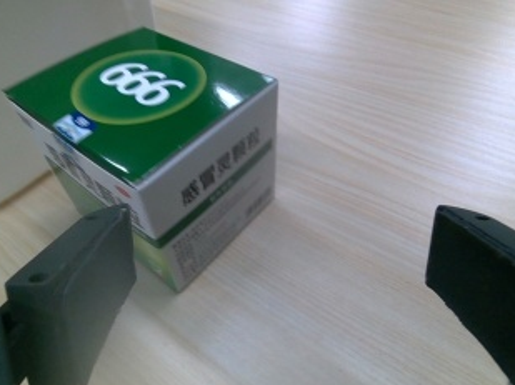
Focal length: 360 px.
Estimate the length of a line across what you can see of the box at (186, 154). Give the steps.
Physical span ≈ 11.4 cm
Edges: (84, 52), (253, 220)
Span in pixels = √((253 - 84)² + (220 - 52)²) = 238 px
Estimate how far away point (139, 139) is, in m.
0.126
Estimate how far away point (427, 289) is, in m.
0.169
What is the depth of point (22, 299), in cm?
6.3
